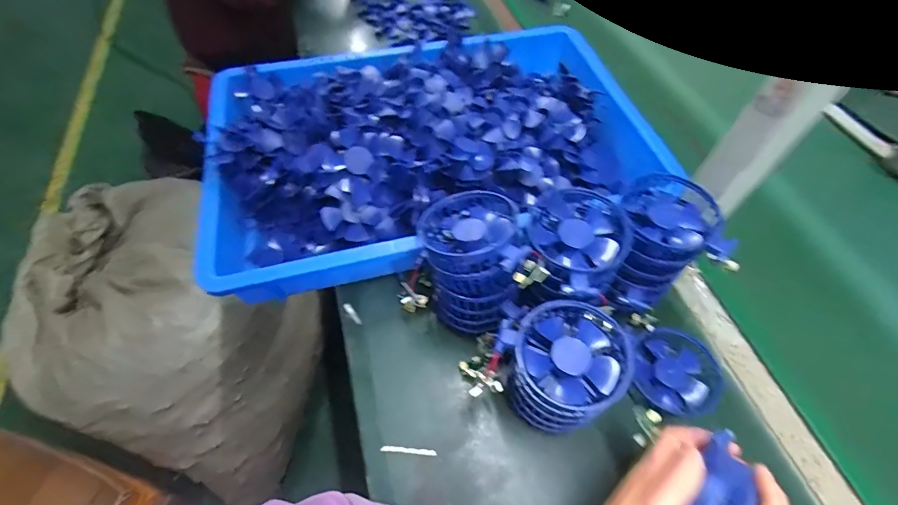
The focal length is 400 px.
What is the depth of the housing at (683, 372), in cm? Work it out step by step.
Edges: (632, 378), (724, 379)
True size ≈ 9.7 cm
Size in pixels = √((724 − 632)² + (379 − 378)²) = 92 px
Distance = focal length × true size / size in pixels = 400 × 9.7 / 92 = 42.2 cm
